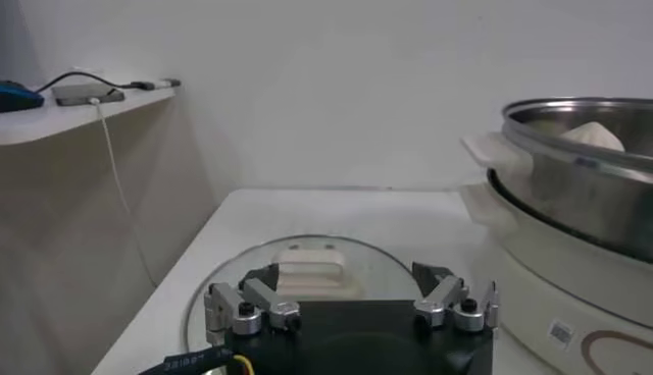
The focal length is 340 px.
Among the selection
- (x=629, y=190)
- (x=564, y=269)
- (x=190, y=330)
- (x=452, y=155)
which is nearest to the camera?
(x=629, y=190)

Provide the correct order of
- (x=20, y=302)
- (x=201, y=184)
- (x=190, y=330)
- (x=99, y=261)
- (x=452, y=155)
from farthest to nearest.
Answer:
(x=20, y=302), (x=99, y=261), (x=201, y=184), (x=452, y=155), (x=190, y=330)

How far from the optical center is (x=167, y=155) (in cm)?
70.5

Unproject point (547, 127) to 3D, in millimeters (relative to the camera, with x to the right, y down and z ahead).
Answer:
(278, -80, 424)

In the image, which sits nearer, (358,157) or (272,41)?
(272,41)

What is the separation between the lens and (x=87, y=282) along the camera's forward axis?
847 millimetres

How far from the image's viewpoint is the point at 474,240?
524 millimetres

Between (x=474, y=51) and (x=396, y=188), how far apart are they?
0.950ft

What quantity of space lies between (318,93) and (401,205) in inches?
10.38

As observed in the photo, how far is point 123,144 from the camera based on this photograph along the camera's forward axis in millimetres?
700

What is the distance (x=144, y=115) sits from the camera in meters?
0.674

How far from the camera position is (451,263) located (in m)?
0.473

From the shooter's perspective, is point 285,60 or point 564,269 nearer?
point 564,269

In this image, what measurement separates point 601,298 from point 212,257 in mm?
450

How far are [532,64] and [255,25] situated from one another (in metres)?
0.496

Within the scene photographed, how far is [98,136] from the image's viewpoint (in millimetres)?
688

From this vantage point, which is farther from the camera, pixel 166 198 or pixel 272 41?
pixel 166 198

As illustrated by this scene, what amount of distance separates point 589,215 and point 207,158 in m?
0.644

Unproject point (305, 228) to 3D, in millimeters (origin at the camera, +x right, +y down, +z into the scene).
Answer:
(-40, 64, 564)

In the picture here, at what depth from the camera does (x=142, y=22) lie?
1.995 ft

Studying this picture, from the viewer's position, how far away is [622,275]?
0.817 feet

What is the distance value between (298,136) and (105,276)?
62.0 cm

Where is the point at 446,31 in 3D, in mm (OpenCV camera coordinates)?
(202, -277, 577)
